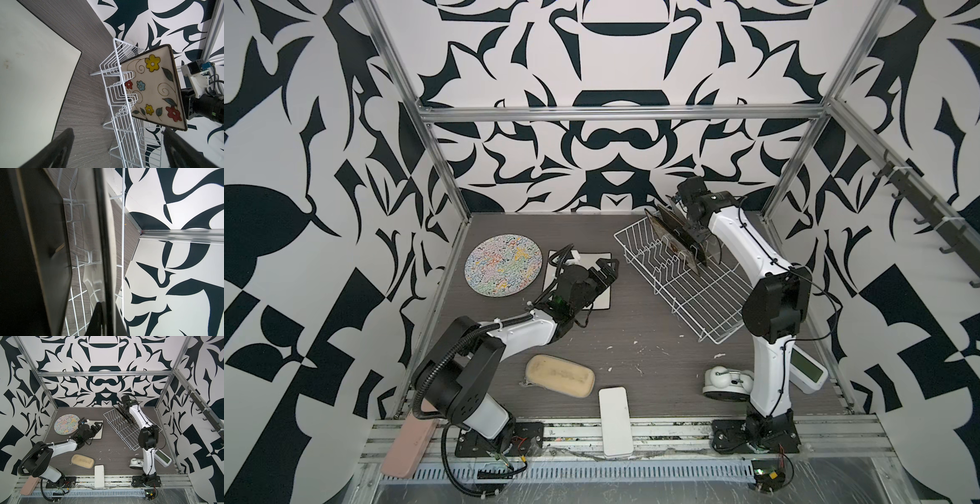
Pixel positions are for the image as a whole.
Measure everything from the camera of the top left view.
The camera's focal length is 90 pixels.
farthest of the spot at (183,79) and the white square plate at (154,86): spot at (183,79)
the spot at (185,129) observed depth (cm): 22.7
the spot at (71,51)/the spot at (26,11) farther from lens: spot at (71,51)
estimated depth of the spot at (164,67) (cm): 24.0
